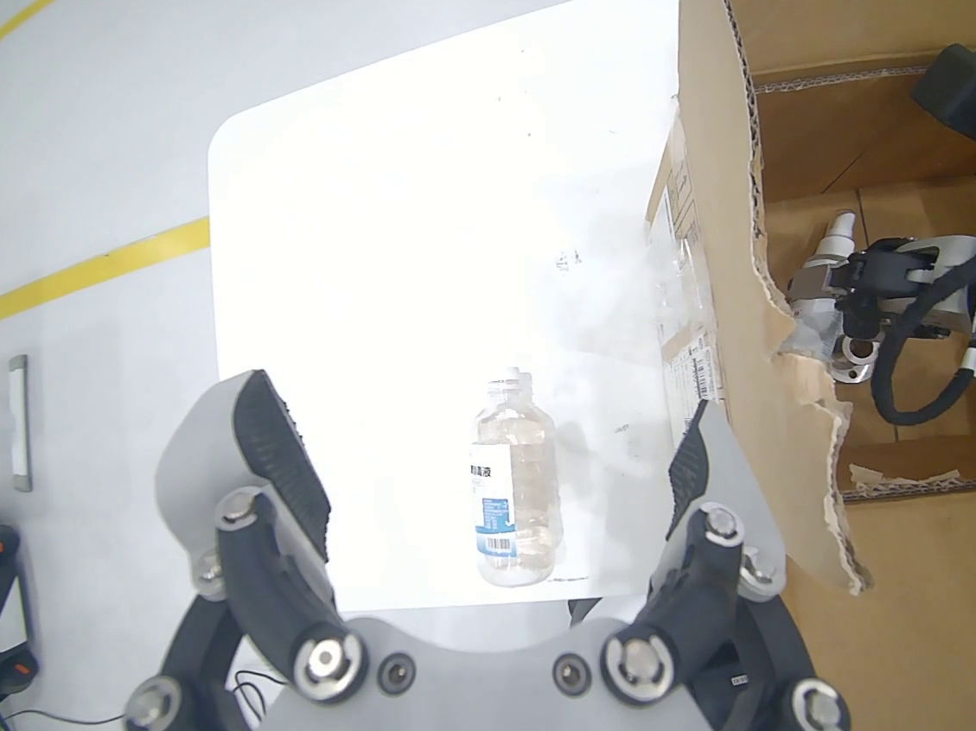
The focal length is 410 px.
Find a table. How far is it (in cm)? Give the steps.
Location: (383, 225)
Opposite edges: (441, 42), (464, 605)
Size in the image = sqrt((464 - 441)^2 + (605 - 42)^2) = 563 px
Physical size: about 60.2 cm
Distance from the camera = focal length * physical size / size in the image = 410 * 60.2 / 563 = 43.8 cm
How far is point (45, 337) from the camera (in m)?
1.34
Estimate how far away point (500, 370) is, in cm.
40.7
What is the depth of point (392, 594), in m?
0.42
